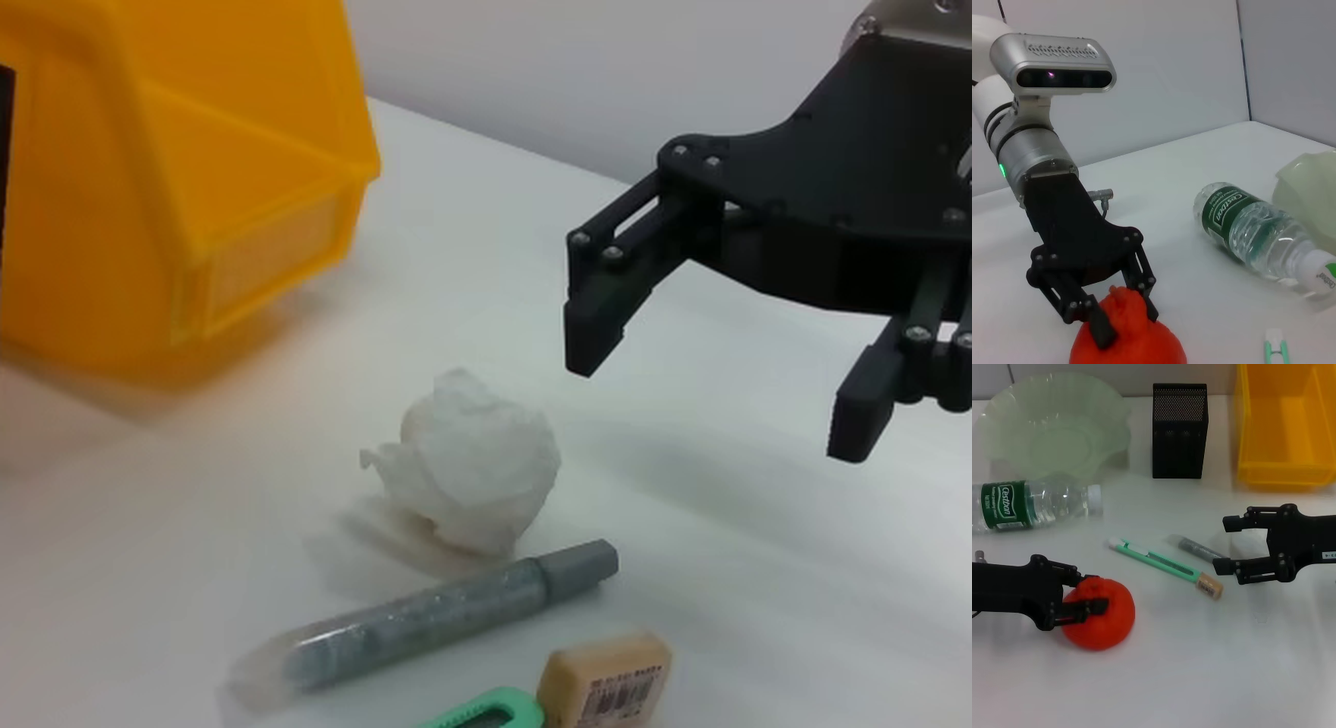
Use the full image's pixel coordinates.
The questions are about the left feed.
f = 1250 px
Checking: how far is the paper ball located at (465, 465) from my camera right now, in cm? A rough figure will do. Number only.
35

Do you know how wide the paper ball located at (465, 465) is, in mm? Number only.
48

